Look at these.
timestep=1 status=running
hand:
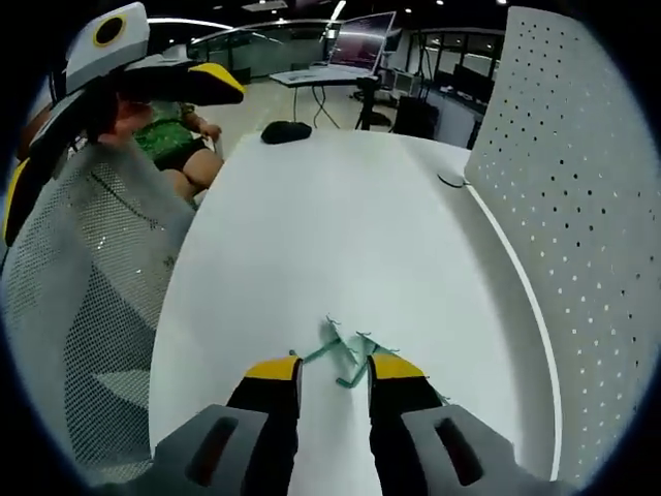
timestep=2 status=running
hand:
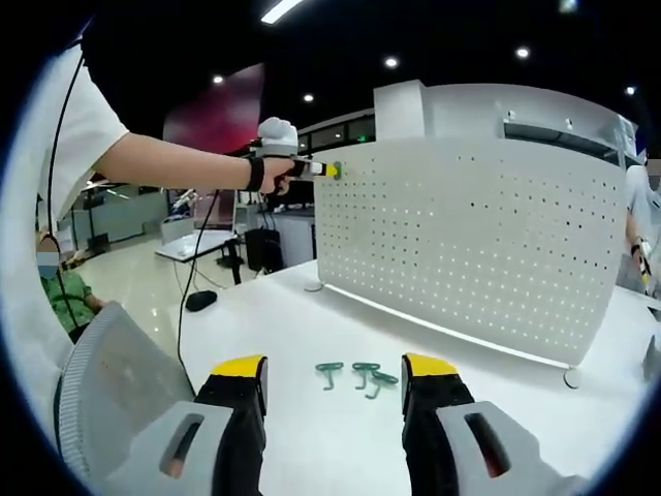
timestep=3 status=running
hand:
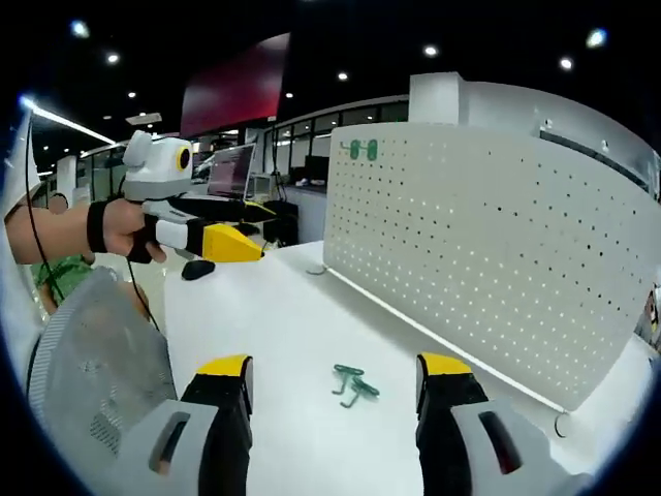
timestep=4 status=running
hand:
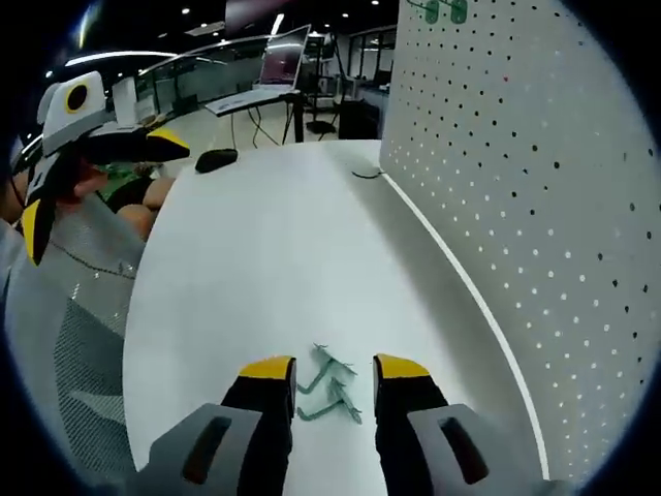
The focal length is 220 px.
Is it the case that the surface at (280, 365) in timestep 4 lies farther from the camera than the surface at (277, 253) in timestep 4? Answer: No
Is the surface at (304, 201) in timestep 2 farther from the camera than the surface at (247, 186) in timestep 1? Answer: Yes
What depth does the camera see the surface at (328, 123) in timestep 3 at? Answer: Roughly 4.252 m
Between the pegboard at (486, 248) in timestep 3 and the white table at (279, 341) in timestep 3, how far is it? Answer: Roughly 0.356 m
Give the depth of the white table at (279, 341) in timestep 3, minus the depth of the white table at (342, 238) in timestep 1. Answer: 0.106 m
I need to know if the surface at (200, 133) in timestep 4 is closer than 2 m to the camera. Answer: No
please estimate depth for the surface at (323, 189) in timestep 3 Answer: Roughly 2.689 m
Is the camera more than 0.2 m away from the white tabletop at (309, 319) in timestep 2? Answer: Yes
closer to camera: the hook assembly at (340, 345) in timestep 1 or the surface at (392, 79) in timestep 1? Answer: The hook assembly at (340, 345) in timestep 1
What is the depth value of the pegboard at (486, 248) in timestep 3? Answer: Roughly 0.264 m
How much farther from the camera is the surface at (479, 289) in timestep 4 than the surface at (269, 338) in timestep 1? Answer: 0.053 m
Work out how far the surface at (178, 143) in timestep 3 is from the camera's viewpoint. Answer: Roughly 0.157 m
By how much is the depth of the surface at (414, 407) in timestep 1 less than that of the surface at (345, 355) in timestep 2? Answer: 0.290 m
